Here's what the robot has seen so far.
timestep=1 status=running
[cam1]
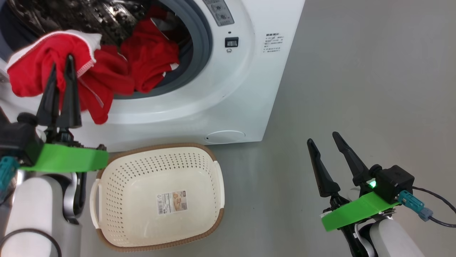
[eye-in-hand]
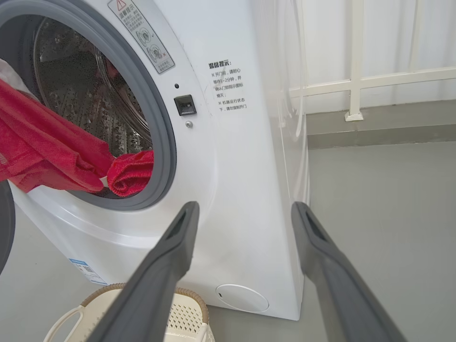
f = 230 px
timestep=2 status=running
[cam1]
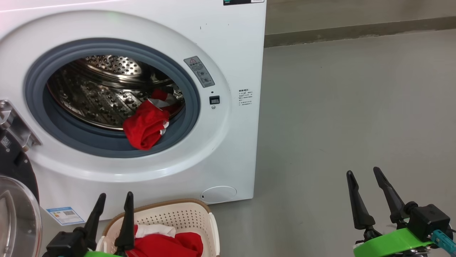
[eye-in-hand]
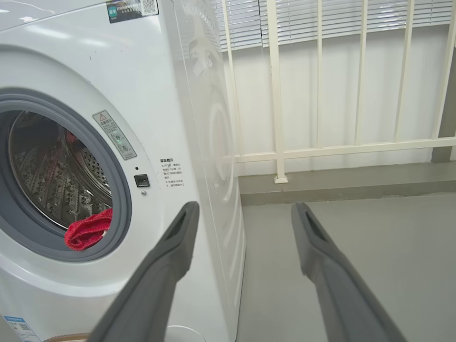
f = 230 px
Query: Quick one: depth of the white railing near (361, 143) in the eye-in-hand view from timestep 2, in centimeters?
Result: 111.3 cm.
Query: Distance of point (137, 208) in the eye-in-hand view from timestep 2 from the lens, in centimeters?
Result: 40.9 cm.
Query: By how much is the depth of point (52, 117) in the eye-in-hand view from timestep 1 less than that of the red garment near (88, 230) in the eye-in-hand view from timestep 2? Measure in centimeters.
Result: 16.3 cm.
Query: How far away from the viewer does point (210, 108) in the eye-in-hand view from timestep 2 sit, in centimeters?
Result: 46.3 cm.
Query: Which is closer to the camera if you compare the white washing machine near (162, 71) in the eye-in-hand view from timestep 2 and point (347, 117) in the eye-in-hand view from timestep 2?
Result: The white washing machine near (162, 71) in the eye-in-hand view from timestep 2.
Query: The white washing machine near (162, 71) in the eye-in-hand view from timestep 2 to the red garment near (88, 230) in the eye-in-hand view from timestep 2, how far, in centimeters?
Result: 35.4 cm.
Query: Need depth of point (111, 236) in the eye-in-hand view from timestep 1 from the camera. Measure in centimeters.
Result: 46.7 cm.
